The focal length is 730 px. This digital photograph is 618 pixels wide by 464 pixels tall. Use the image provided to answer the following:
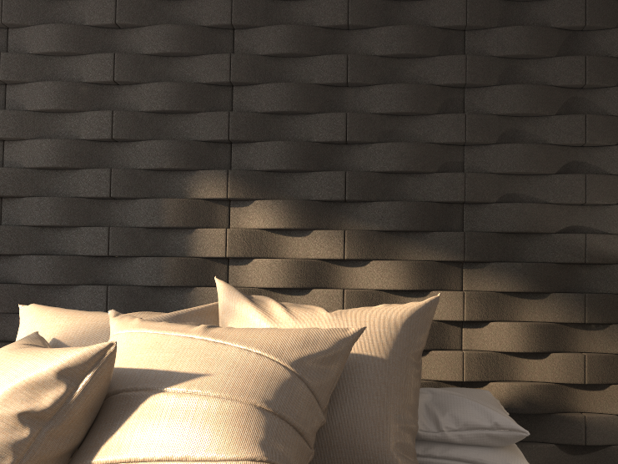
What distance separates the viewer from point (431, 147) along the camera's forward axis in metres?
2.47

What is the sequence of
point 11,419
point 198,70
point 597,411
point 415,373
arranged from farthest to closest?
point 198,70 > point 597,411 > point 415,373 > point 11,419

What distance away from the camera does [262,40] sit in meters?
2.55

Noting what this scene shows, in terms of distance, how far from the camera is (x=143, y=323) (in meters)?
1.74

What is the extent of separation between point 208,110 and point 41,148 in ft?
1.92

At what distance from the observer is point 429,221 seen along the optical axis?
245 centimetres

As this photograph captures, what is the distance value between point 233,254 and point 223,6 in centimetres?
85

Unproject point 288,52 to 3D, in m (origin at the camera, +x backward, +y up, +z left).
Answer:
(-2.52, 0.61, 0.06)

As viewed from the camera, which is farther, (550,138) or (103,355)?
(550,138)

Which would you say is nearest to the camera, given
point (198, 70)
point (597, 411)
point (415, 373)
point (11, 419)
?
point (11, 419)

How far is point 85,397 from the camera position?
1.46 metres

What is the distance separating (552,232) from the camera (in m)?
2.41

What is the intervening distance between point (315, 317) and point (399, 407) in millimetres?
313

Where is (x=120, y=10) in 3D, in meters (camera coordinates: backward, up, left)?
(-2.59, 0.76, 0.64)

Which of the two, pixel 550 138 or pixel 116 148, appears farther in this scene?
pixel 116 148

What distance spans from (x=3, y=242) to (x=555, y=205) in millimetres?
1876

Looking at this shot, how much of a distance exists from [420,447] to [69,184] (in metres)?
1.49

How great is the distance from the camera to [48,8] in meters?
2.65

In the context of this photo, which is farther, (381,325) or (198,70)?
(198,70)

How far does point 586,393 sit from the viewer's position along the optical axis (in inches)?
93.7

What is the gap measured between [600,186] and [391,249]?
0.73 meters

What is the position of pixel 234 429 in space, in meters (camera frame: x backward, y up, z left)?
(-1.43, -0.38, 0.14)

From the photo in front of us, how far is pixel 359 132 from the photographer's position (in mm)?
2484
